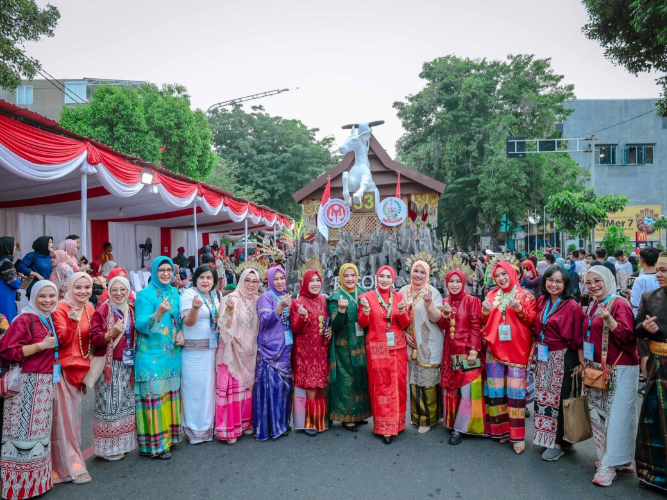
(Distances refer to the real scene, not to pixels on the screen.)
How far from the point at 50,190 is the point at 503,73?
20792 mm

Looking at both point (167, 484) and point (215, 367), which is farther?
point (215, 367)

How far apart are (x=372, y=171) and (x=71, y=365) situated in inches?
383

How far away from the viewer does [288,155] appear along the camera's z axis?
99.6ft

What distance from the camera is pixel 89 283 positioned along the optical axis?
3.83 meters

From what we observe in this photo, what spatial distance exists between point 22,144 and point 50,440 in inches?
129

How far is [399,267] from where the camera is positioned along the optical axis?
9.34 meters

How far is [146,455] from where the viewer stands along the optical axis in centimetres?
410

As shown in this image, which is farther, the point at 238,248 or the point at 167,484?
the point at 238,248

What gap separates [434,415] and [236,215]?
9.93 m

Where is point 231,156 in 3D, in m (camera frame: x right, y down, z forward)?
(-6.55, -6.02, 30.94)

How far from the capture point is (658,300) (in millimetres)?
3427

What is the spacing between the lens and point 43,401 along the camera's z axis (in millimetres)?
3458

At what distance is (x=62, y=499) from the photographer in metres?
3.41

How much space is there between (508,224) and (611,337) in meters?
20.1

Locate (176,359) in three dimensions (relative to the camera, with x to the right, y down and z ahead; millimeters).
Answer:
(-1378, 966, 4244)

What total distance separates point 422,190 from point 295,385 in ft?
28.0

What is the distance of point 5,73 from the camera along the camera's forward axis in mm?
10677

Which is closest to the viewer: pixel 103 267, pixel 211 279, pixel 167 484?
pixel 167 484

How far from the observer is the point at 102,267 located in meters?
9.26

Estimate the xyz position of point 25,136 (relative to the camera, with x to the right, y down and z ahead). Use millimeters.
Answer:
(-3366, -1246, 5284)

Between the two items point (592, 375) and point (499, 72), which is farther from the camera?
point (499, 72)

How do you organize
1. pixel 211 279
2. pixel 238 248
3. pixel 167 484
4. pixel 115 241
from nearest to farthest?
1. pixel 167 484
2. pixel 211 279
3. pixel 115 241
4. pixel 238 248
